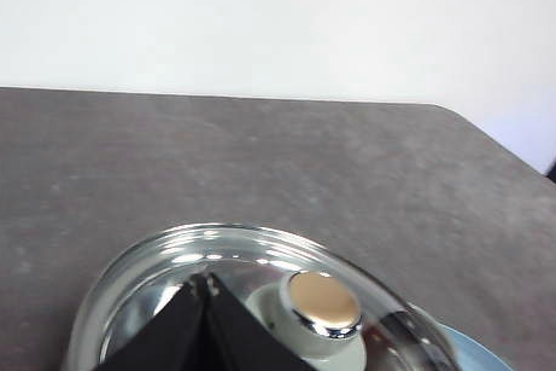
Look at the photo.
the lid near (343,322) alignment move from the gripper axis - 6.8 centimeters to the right, 8.6 centimeters down
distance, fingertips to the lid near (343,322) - 15.6 centimeters
